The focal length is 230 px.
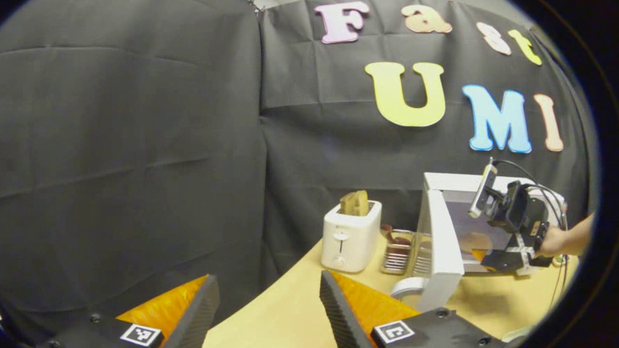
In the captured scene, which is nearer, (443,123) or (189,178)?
(189,178)

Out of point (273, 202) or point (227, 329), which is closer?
point (227, 329)

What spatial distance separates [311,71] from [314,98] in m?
0.17

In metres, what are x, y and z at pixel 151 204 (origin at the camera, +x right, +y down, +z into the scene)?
(-0.463, 0.101, 0.531)

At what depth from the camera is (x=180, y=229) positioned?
24.16 inches

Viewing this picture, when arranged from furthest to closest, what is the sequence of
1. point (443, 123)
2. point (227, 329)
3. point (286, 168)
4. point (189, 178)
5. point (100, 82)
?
point (286, 168) > point (443, 123) > point (189, 178) > point (100, 82) > point (227, 329)

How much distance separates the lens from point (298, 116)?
1003mm

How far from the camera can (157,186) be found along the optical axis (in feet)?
1.81

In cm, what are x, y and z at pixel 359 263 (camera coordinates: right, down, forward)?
(14.9, 28.0, 56.6)

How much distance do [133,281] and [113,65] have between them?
30.04 inches

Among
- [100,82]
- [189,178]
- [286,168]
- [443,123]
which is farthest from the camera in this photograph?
[286,168]

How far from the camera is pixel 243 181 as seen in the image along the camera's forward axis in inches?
35.12

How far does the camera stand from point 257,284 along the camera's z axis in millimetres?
944

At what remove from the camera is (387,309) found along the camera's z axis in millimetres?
87

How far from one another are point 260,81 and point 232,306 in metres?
1.26

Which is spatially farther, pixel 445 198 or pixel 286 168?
pixel 286 168

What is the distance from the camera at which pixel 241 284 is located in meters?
0.85

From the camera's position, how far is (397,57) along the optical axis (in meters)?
0.86

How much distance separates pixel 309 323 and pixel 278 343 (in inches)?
3.37

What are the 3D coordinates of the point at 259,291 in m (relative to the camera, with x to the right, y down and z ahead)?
(-0.227, 0.673, 0.951)

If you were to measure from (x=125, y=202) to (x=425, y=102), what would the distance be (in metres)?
1.19

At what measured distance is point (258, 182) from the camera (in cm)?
98.3

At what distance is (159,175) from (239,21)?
38.58 inches
